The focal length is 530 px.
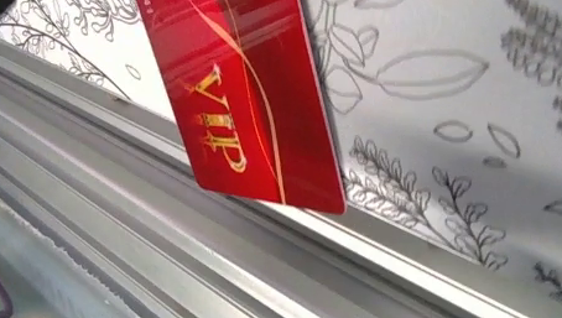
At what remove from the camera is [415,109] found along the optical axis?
101mm

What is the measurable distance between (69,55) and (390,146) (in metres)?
0.121

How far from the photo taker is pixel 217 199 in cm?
16.2

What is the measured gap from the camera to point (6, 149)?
256 mm

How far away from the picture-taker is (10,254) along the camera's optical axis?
33.2cm

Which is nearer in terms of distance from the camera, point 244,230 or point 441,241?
point 441,241

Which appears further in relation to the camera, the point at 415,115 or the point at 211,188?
the point at 211,188

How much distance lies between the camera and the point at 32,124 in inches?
8.88

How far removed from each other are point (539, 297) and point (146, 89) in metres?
0.112

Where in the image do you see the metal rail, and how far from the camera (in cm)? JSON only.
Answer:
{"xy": [244, 243], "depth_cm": 15.9}

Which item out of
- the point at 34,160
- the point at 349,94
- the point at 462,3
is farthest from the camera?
the point at 34,160

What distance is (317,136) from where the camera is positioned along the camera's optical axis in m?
0.118

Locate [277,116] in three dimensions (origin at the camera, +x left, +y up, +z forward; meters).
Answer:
(0.001, 0.010, 0.123)

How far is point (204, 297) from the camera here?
0.599 ft

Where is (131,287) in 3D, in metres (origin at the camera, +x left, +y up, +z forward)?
(0.064, -0.055, 0.221)

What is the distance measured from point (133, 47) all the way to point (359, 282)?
3.54 inches

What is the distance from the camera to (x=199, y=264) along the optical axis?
177 millimetres

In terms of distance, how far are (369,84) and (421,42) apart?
14 millimetres
